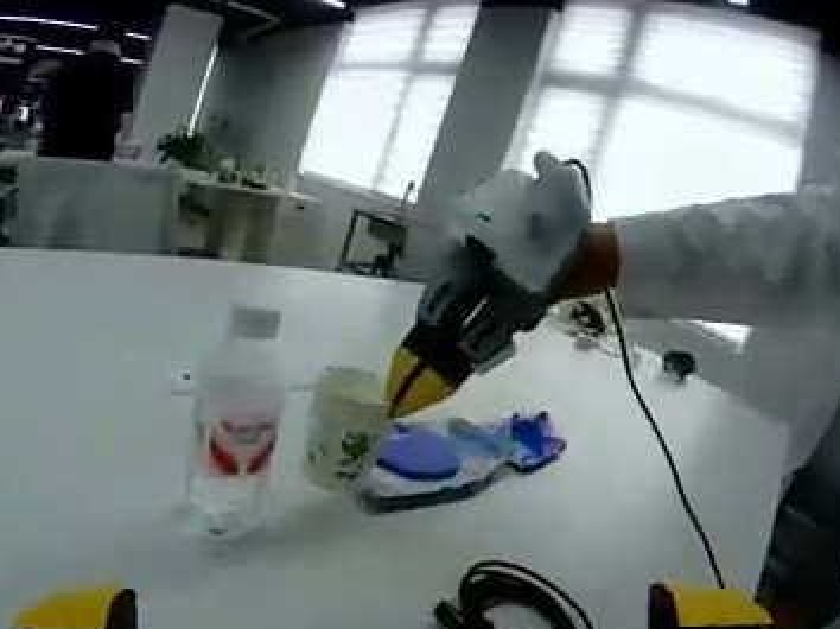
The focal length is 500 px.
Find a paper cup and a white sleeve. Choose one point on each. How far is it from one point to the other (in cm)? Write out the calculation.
Paper cup: at (345, 428), depth ≈ 36.0 cm
White sleeve: at (755, 278), depth ≈ 28.7 cm
Difference in the image plane ≈ 31.5 cm
Depth difference = 36.0 - 28.7 = 7.3 cm
Distance = sqrt(difference in the image plane^2 + depth difference^2) = sqrt(31.5^2 + 7.3^2) = 32.3 cm
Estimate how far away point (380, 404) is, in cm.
35.7
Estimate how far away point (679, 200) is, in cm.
217.1
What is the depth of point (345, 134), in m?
4.065
